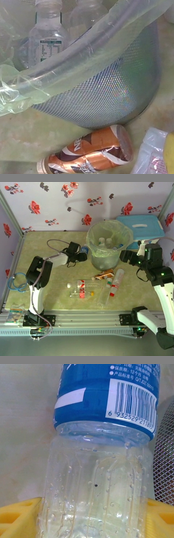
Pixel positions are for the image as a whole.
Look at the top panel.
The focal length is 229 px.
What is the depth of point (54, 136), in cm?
43.8
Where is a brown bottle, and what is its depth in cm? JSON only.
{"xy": [89, 153], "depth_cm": 34.0}
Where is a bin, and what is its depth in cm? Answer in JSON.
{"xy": [109, 92], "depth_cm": 25.7}
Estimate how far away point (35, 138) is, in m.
0.45
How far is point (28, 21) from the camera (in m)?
0.38
